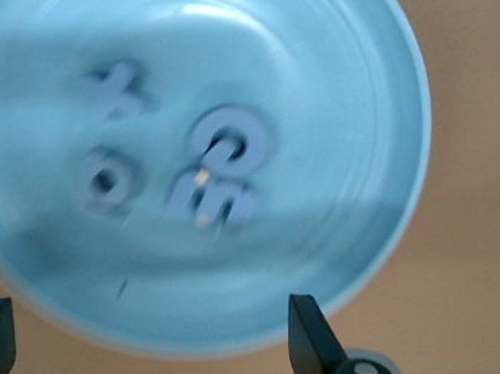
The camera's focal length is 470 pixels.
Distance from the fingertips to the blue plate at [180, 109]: 8.2 cm.
